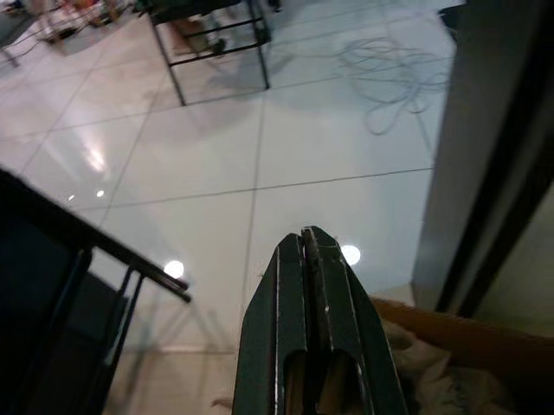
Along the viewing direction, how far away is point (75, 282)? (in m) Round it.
Its depth is about 0.66 m.
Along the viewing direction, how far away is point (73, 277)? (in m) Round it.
Its depth is about 0.66 m.
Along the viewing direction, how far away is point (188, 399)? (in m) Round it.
Its depth is about 0.79 m.
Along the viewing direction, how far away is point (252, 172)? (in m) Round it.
Its depth is about 1.16 m.
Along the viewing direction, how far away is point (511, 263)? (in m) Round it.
Its depth is about 0.39 m.
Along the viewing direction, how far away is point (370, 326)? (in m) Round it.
Its depth is about 0.07 m.
